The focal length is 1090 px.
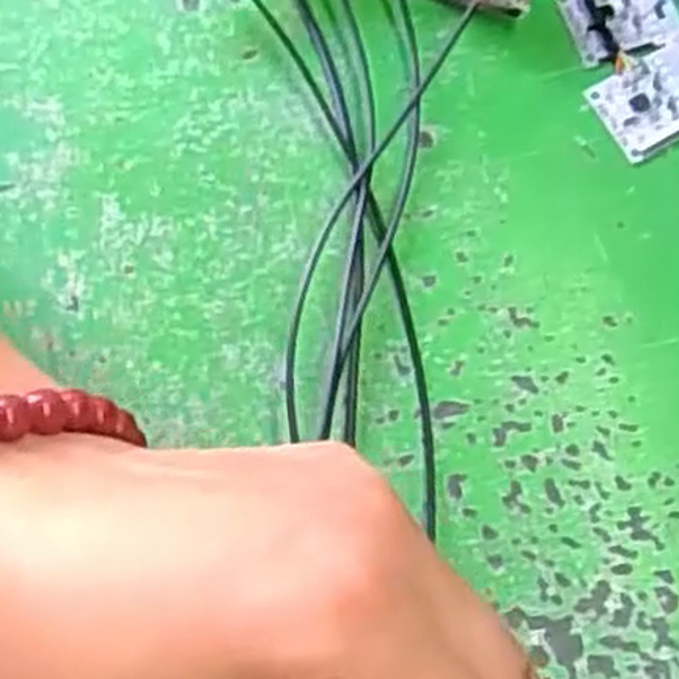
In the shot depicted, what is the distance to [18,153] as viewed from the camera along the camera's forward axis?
305 millimetres

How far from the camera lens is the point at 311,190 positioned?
0.982ft

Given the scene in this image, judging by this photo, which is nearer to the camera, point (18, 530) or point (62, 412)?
point (18, 530)

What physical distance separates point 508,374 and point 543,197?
5.2 centimetres

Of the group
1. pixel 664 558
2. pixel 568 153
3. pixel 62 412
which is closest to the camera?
pixel 62 412

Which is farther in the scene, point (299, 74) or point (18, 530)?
point (299, 74)

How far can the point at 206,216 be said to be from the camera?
298mm

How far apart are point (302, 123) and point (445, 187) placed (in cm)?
4.3

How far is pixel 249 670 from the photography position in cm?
15.9

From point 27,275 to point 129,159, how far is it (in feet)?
0.14

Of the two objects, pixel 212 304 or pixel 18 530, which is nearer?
pixel 18 530

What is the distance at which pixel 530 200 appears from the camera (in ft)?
0.98

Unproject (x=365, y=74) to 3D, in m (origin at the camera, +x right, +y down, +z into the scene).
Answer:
(0.007, -0.073, 0.309)

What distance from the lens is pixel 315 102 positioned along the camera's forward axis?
307 mm

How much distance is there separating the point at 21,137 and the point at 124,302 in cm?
5.6

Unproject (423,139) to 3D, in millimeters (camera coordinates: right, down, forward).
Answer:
(23, -55, 302)

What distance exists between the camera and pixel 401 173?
29.7 cm

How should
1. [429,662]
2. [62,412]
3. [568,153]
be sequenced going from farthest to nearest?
[568,153]
[62,412]
[429,662]

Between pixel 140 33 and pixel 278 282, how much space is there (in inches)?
3.33

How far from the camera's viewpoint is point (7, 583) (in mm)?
174

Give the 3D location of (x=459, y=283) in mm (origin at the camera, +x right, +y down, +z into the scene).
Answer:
(32, -15, 291)

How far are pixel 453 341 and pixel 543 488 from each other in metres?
0.04

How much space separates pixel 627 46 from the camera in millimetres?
312
